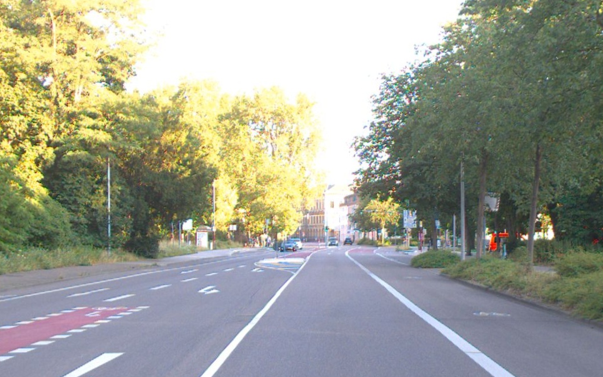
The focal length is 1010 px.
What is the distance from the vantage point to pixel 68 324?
18.3 m

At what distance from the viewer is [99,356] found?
42.7ft

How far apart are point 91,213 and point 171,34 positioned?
39.8 ft

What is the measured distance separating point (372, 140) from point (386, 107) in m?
2.38

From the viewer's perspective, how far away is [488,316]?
1963cm

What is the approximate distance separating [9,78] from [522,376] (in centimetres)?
5491

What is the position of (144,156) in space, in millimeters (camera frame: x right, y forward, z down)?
(-11183, 72955, -2164)

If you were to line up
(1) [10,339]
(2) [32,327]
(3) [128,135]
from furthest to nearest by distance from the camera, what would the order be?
1. (3) [128,135]
2. (2) [32,327]
3. (1) [10,339]

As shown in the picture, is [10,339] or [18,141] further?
[18,141]

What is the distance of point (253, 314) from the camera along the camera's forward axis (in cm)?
1973

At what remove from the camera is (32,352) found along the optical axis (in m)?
13.6

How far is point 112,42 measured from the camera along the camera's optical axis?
6471 cm

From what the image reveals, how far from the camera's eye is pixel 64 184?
2533 inches

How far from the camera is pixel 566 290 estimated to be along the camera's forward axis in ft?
71.9

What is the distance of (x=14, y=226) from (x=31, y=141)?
12851 millimetres

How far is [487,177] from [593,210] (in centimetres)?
1556

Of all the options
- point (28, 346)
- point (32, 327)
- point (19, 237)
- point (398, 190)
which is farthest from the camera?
point (398, 190)

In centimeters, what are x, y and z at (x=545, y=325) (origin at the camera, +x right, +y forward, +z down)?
(446, 1817, 238)

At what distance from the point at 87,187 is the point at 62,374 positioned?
53.9 metres

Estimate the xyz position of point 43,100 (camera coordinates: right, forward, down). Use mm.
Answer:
(-15673, 62554, -5072)

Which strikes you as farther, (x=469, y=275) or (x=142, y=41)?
(x=142, y=41)

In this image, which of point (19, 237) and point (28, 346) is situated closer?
point (28, 346)

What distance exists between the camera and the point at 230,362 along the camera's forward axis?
39.5 ft
